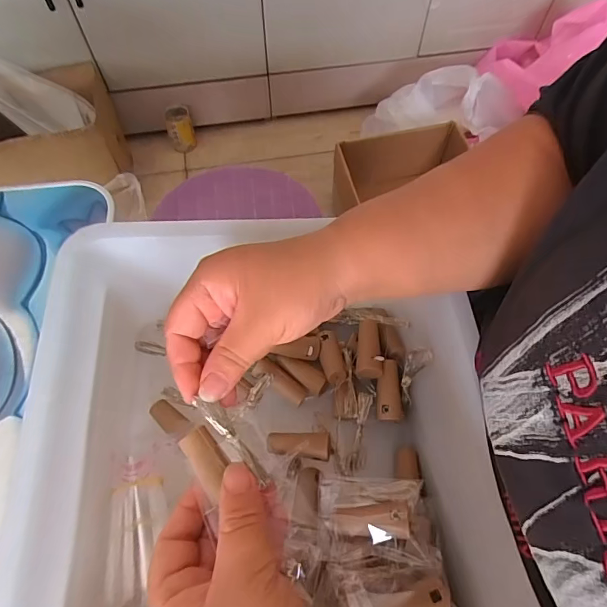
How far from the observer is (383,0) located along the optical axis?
1020mm

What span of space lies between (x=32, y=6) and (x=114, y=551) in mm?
995

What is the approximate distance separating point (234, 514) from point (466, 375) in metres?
0.175

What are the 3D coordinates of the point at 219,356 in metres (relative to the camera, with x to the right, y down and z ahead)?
(-0.046, 0.029, 0.236)

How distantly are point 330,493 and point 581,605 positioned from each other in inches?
6.71

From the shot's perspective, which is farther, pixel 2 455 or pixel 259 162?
pixel 259 162

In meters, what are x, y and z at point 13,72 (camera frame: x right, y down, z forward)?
(-0.602, -0.479, 0.889)

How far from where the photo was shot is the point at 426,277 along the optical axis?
272 millimetres

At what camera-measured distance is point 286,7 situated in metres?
0.972

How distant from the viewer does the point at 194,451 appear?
227 millimetres

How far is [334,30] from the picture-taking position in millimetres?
1084

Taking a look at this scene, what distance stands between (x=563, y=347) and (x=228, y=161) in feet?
3.504

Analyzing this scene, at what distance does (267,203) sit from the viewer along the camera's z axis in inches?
28.15

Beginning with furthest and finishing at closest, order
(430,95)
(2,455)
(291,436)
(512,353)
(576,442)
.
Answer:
(430,95) > (291,436) > (2,455) > (512,353) > (576,442)

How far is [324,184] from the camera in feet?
3.774

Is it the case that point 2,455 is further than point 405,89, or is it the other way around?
point 405,89

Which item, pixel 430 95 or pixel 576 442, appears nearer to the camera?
pixel 576 442

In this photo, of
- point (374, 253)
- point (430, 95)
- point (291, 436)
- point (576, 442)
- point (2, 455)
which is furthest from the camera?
point (430, 95)

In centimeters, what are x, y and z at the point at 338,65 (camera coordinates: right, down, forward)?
(8.6, -59.1, 106.5)

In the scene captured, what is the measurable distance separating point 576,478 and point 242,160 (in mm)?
1077

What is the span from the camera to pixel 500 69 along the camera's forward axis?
3.239 ft

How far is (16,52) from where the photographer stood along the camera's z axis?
87.0cm

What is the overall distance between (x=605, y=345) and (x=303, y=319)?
13.7 centimetres
